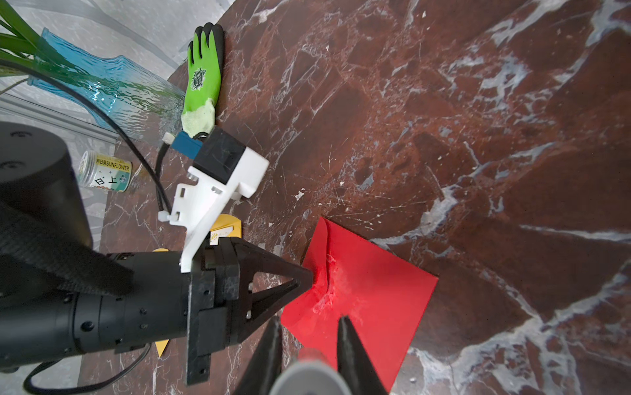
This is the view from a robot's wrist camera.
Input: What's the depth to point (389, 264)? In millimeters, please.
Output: 181
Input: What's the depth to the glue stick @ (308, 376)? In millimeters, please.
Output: 65
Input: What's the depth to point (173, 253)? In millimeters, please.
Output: 166
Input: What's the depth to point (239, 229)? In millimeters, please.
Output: 290
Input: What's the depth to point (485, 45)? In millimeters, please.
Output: 170
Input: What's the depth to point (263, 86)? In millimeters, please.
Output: 322
